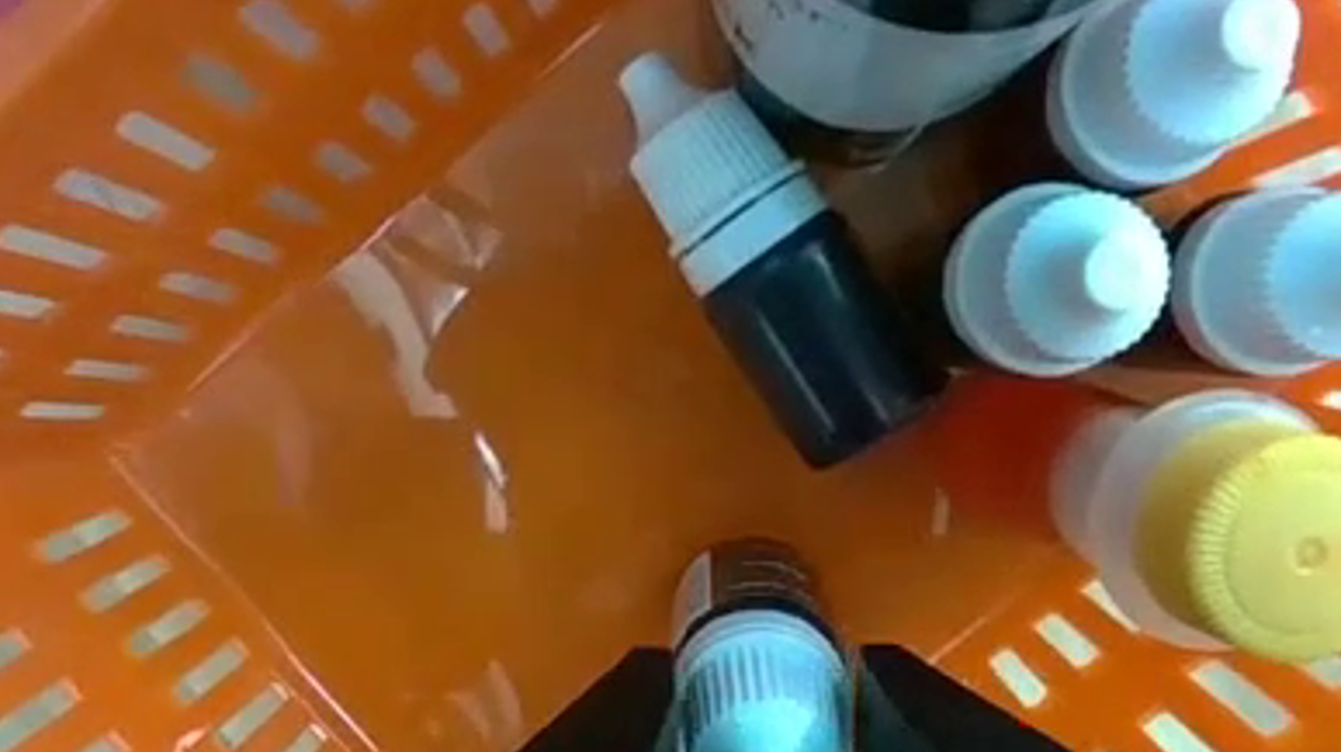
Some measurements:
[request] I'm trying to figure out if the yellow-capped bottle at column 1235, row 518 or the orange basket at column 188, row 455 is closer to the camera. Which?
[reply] The yellow-capped bottle
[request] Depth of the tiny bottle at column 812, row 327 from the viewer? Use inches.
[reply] Approx. 4.7 inches
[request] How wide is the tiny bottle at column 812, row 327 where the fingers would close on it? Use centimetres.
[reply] Approx. 1.6 centimetres
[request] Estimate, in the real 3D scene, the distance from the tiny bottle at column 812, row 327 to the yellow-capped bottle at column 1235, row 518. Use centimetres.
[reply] Approx. 5.3 centimetres
